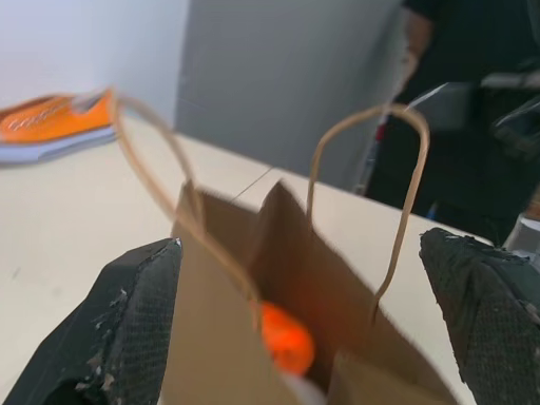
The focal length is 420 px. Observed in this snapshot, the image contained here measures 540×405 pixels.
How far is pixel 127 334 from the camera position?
0.213 ft

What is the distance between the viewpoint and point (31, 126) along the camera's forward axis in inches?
23.39

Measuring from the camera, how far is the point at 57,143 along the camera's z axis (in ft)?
2.00

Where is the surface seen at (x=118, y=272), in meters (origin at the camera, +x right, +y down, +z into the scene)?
(-0.028, 0.013, 0.076)

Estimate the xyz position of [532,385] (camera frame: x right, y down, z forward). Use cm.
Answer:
(4.0, 2.8, 6.2)

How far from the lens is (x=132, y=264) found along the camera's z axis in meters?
0.08

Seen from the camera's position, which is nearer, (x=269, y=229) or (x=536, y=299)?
(x=536, y=299)

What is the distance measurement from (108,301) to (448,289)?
2.72 inches

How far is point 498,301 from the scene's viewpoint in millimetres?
70

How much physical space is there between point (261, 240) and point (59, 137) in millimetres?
446

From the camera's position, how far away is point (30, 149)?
1.921ft

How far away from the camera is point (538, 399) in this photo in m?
0.06

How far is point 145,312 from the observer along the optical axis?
7.3cm

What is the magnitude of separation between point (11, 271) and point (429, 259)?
0.42 meters

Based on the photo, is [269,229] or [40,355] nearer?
[40,355]

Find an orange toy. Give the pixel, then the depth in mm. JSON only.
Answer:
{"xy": [287, 340], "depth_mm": 287}

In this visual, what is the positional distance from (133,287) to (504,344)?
0.06m

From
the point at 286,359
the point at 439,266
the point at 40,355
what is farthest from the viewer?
the point at 286,359
